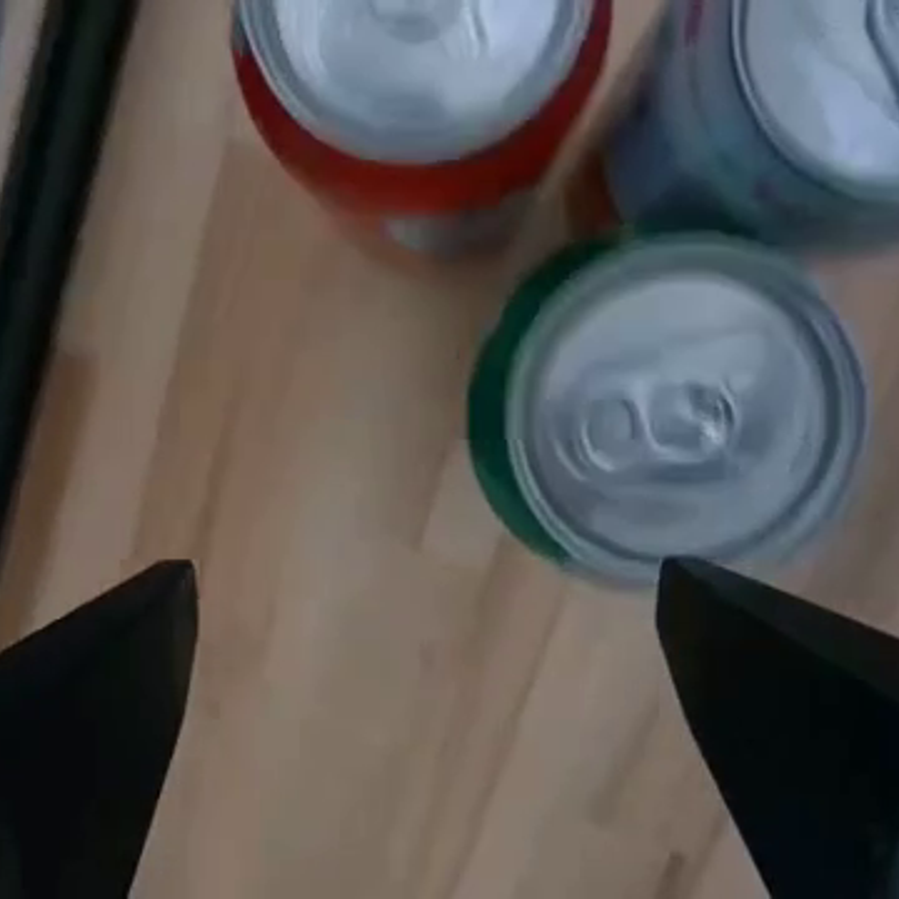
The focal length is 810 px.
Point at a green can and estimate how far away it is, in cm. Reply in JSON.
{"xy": [670, 403], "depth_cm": 12.2}
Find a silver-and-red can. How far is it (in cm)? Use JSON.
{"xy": [415, 96], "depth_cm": 12.0}
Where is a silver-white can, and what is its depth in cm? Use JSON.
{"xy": [835, 121], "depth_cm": 11.6}
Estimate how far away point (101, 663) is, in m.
0.07
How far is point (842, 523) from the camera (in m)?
0.24
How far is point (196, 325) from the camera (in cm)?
25.3
